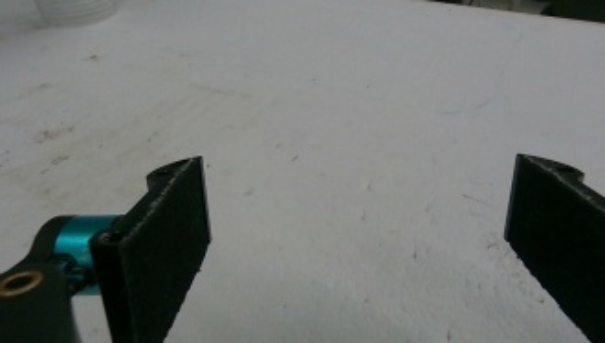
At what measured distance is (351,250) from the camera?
158mm

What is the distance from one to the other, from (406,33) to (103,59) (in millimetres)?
247

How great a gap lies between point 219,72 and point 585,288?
261 millimetres

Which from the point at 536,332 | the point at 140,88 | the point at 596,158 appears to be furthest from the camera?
the point at 140,88

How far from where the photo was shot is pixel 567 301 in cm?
7.9

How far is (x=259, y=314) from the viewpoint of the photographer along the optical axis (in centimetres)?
14.0

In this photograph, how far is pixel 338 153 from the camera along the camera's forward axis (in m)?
0.21

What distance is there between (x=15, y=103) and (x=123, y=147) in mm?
111

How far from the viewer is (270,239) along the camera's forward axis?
0.541 feet

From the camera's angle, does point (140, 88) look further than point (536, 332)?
Yes

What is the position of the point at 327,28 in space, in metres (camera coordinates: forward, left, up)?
(0.345, -0.022, 0.125)

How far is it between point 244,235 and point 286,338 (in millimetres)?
49

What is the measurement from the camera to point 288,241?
164 millimetres

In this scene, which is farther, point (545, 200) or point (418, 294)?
point (418, 294)

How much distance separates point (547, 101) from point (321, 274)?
0.18m

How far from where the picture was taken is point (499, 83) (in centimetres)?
25.3

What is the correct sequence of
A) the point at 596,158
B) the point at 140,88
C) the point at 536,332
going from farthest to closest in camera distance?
the point at 140,88 → the point at 596,158 → the point at 536,332

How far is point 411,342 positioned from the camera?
129 millimetres

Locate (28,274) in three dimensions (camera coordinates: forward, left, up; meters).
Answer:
(0.064, 0.043, -0.016)

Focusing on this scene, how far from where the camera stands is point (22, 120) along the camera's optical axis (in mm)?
252

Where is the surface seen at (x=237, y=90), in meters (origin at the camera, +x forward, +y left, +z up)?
(0.266, 0.043, 0.054)

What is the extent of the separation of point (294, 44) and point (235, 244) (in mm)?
208

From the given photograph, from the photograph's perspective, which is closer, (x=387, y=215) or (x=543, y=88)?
(x=387, y=215)
